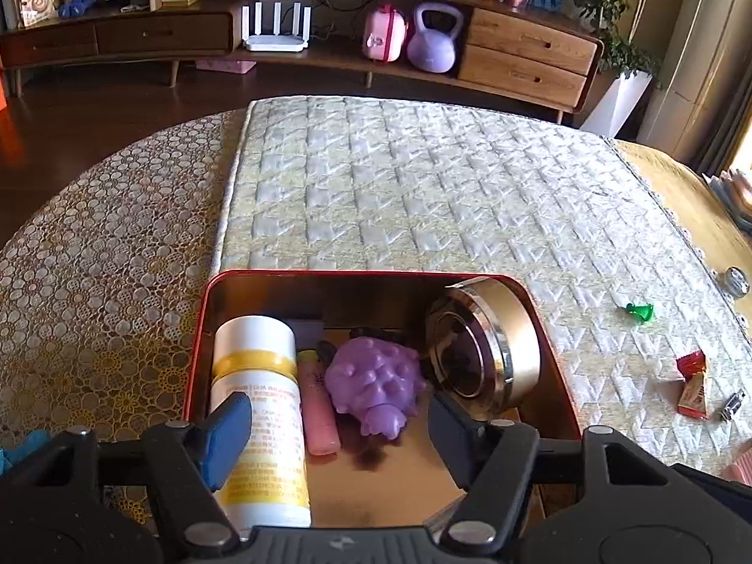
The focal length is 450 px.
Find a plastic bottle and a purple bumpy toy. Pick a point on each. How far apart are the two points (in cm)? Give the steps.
Plastic bottle: at (316, 404), depth: about 23.1 cm
Purple bumpy toy: at (373, 379), depth: about 21.4 cm
Gap in the image plane: about 3.3 cm
Depth gap = 23.1 - 21.4 = 1.7 cm
Straight-line distance = sqrt(gap in the image plane^2 + depth gap^2) = sqrt(3.3^2 + 1.7^2) = 3.7 cm
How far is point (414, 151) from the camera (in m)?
0.456
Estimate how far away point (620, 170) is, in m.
0.510
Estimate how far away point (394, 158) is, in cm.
44.3
